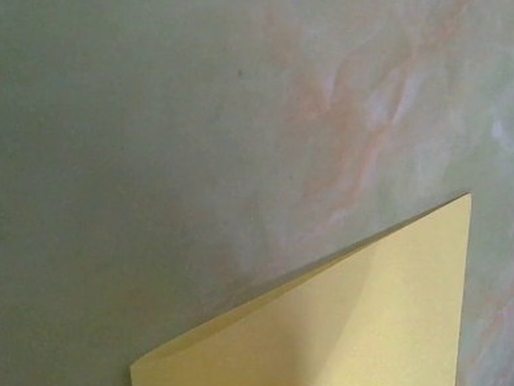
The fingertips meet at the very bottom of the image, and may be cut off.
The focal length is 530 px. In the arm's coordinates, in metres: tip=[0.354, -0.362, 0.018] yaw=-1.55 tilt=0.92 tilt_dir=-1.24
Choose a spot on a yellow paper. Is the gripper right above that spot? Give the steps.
Yellow paper: at (370, 321)
Spot straight below the gripper: (311, 375)
Gap right in the image: about 0.018 m
Gap up in the image: about 0.005 m
Image right, in the arm's axes = (cos(yaw), sin(yaw)) = (cos(-1.55), sin(-1.55)) = (0.021, -1.000)
Image up, in the arm's axes = (-sin(yaw), cos(yaw)) = (1.000, 0.021)
Move = gap right * image right + gap up * image up = 0.018 * (0.021, -1.000) + 0.005 * (1.000, 0.021) = (0.005, -0.018) m
Target = tip + move = (0.354, -0.362) + (0.005, -0.018) = (0.359, -0.380) m
Distance to move = sqrt(0.005^2 + (-0.018)^2) = 0.019 m
Lined up (within 0.02 m)? 0.019 < 0.02, so yes
